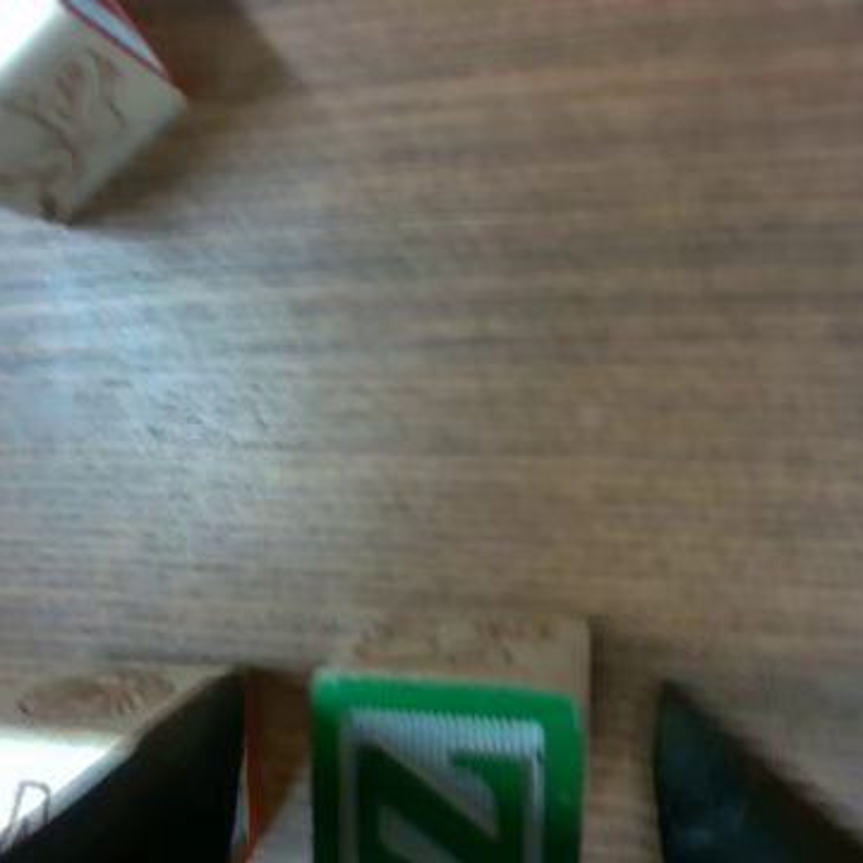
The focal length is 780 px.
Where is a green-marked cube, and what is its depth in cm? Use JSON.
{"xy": [451, 696], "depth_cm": 8.1}
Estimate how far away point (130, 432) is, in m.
0.125
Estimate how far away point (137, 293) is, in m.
0.124
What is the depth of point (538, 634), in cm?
10.4
